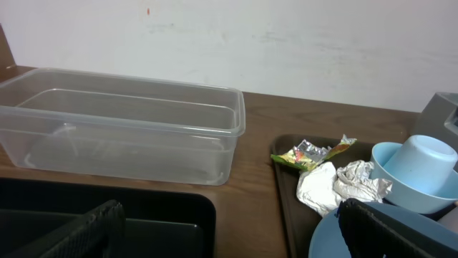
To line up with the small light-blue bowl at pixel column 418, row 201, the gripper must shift right.
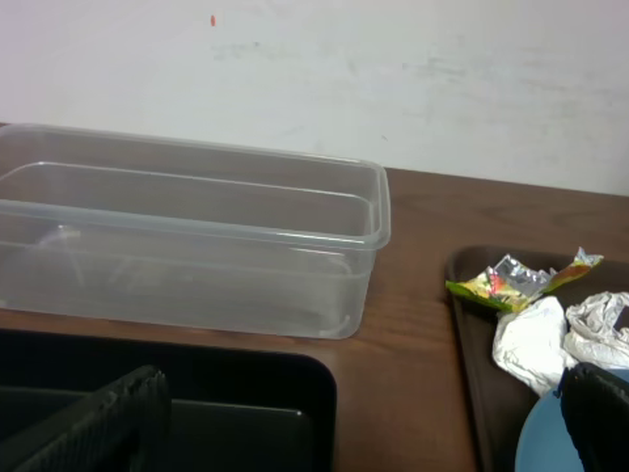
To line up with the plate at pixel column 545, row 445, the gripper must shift right.
